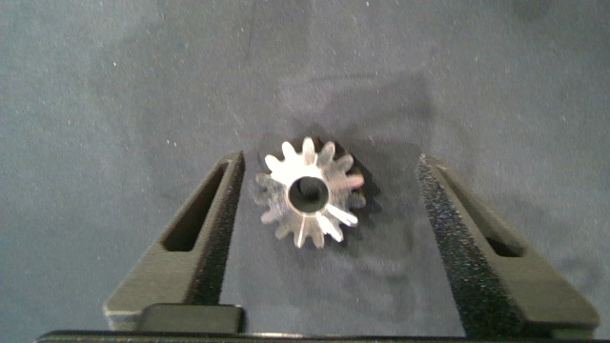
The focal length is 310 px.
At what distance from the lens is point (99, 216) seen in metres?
0.153

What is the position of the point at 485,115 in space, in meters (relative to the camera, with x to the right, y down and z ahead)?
(0.076, -0.023, 0.129)

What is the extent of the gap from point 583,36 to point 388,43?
0.246ft

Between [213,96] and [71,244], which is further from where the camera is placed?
[71,244]

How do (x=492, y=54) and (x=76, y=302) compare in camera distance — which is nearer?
(x=492, y=54)

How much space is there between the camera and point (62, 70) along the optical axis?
0.462 ft

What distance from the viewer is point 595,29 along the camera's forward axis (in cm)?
11.9

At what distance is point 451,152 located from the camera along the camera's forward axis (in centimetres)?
13.3

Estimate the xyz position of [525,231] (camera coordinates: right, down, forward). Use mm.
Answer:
(98, 27, 136)

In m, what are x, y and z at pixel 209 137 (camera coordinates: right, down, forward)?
(-0.043, -0.015, 0.140)

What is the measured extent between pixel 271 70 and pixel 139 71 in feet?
0.197

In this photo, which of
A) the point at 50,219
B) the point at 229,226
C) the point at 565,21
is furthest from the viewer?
the point at 50,219

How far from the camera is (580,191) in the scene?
0.429ft

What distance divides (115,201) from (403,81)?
0.145 metres

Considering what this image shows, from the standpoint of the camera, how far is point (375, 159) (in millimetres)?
136

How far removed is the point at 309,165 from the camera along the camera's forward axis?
0.370 feet

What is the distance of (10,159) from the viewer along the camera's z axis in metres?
0.151

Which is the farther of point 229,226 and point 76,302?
point 76,302

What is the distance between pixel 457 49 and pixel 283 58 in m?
0.071

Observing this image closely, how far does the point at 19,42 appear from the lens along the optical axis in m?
0.140

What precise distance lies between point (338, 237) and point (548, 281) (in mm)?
62

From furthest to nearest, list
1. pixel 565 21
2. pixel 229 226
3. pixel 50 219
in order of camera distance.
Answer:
1. pixel 50 219
2. pixel 565 21
3. pixel 229 226

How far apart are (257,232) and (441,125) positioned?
0.096 meters
